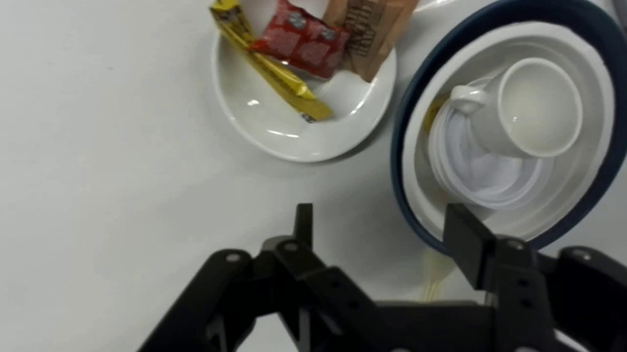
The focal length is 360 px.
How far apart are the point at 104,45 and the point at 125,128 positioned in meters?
0.053

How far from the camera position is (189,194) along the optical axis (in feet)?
0.881

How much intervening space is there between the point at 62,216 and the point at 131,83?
0.360ft

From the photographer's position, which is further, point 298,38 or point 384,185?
point 384,185

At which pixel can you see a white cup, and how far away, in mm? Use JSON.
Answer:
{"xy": [539, 107], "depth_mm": 194}

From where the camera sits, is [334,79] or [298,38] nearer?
[298,38]

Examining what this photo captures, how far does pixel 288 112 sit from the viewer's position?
253 mm

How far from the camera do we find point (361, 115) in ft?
0.853

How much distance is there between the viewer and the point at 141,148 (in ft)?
0.822

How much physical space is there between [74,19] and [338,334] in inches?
9.51

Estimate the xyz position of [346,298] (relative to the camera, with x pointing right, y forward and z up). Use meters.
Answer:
(0.008, 0.089, -0.030)

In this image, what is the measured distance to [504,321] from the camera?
8.0cm

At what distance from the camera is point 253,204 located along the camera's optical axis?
0.281 metres

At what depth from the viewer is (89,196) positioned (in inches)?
10.03

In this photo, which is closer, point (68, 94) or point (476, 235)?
point (476, 235)

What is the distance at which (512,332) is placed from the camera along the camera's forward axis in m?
0.076

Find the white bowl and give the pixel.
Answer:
[583, 151]

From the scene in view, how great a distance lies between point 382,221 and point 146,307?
20.8cm

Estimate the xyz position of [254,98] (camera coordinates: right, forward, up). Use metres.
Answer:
(-0.041, 0.244, 0.054)
